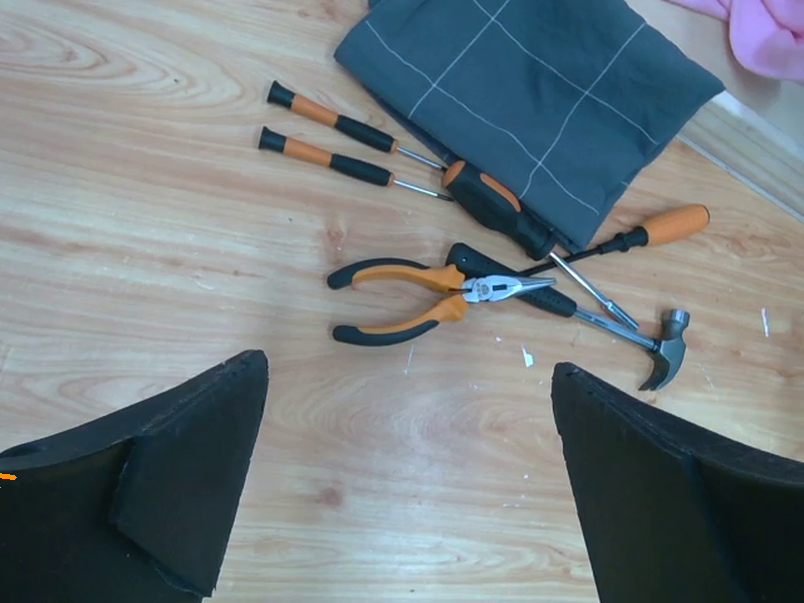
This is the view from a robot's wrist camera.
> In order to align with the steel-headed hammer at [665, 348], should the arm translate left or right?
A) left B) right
B) right
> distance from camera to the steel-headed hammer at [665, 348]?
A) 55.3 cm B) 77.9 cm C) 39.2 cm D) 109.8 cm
C) 39.2 cm
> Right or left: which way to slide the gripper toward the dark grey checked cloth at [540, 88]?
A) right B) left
A) right
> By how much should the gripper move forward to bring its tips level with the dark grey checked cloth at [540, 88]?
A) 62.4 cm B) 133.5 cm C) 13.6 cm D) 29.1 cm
D) 29.1 cm
